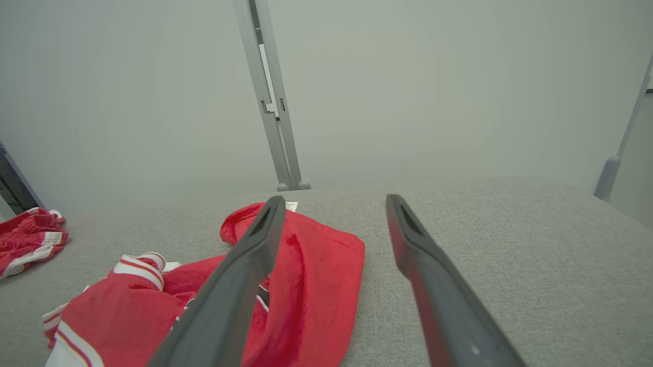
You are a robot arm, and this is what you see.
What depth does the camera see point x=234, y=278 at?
6.9 centimeters
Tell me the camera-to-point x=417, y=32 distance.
60.4 centimeters
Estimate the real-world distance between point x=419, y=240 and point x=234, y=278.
5.8 centimeters
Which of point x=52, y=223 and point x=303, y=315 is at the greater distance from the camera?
Point x=52, y=223
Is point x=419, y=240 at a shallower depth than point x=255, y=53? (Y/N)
Y
